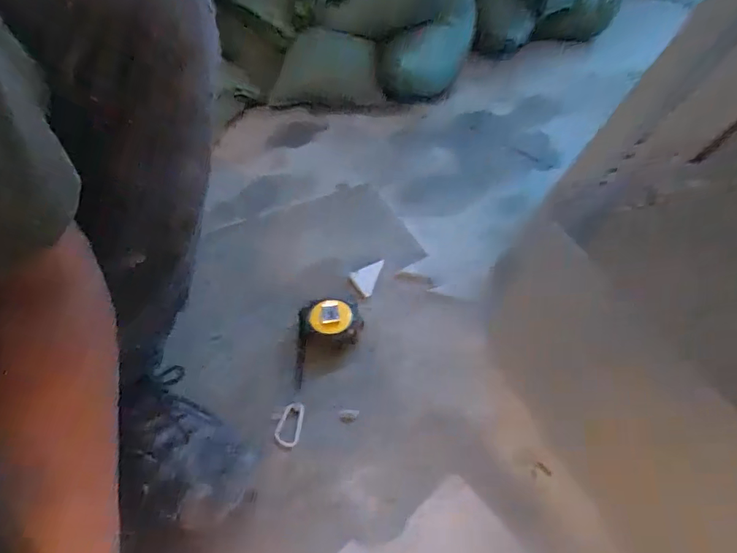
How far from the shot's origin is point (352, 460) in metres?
0.53

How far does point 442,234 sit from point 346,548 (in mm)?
489

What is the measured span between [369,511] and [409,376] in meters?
0.17

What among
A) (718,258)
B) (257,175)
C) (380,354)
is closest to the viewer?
(718,258)

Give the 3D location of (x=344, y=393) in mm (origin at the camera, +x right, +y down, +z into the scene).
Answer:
(-31, 149, 579)

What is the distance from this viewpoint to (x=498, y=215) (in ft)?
2.58

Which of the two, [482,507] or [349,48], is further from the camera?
[349,48]

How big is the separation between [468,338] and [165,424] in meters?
0.38

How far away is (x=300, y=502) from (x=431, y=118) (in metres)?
0.86

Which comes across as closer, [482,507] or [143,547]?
[143,547]

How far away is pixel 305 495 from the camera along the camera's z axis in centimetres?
49.7

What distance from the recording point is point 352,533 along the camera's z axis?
0.46 m

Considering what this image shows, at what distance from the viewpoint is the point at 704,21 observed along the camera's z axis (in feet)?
1.13

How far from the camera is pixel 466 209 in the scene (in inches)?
32.01

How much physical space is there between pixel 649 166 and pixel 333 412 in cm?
42.6

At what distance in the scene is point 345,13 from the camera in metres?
1.09

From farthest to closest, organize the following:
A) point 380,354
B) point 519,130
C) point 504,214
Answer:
point 519,130 → point 504,214 → point 380,354

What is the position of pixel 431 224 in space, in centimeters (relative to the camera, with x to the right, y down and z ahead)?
(11.0, -9.1, 79.4)

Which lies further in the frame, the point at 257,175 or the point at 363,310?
the point at 257,175

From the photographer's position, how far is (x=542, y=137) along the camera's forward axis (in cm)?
99.0

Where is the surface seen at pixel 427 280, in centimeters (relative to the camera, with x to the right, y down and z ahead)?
(9.0, 0.6, 69.6)

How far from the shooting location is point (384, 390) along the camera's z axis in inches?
23.08

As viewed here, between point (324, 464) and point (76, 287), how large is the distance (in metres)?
0.34
